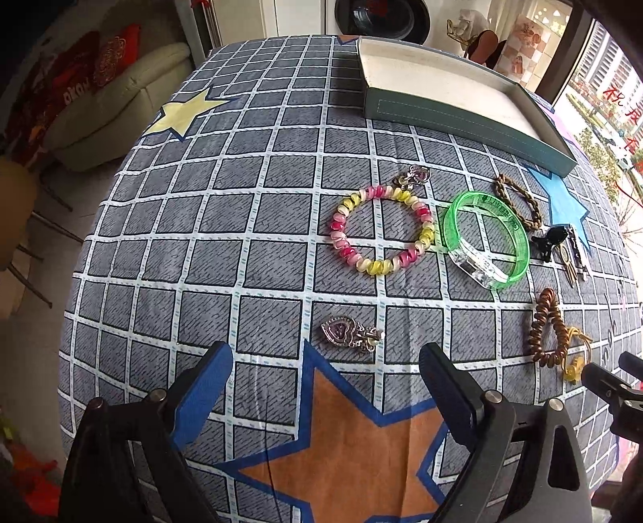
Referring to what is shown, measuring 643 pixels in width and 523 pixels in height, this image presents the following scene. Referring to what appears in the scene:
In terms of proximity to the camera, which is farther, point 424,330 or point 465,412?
point 424,330

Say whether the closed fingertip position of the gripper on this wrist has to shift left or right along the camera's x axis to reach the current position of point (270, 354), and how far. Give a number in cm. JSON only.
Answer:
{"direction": "left", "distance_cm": 3.0}

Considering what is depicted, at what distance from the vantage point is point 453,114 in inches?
6.81

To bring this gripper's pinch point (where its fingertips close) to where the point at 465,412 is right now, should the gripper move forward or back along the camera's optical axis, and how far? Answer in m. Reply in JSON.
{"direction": "back", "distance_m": 0.064}

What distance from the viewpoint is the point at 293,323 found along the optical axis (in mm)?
138

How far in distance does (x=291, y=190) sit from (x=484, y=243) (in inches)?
5.80

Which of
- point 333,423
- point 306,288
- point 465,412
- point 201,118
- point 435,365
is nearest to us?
point 465,412

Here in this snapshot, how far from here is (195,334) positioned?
0.443 feet

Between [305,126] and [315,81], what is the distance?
0.10 meters

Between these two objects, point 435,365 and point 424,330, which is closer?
point 435,365

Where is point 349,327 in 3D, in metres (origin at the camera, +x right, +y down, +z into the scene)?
(0.014, 0.029, 0.134)

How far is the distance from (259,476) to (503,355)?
173 millimetres

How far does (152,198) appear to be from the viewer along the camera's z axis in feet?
0.56

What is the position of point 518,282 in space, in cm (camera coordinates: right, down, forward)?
(14.7, 0.6, 14.5)

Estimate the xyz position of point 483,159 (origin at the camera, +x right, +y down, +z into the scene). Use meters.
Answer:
(0.156, -0.114, 0.187)

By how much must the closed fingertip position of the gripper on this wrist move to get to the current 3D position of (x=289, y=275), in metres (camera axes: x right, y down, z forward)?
(-0.021, -0.035, 0.017)

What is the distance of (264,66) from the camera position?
9.99 inches

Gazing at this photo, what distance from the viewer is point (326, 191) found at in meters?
0.17

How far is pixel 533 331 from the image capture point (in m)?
0.13

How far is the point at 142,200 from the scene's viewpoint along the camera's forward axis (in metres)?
0.17

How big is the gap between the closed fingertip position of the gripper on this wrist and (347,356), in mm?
17

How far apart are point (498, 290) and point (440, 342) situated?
62 mm

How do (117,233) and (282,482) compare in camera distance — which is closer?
(282,482)

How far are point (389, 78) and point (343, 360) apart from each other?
12.51 inches

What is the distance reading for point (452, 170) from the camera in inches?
7.02

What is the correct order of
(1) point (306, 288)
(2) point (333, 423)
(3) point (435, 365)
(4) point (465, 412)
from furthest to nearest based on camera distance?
(1) point (306, 288) → (2) point (333, 423) → (3) point (435, 365) → (4) point (465, 412)

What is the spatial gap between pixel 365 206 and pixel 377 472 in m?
0.17
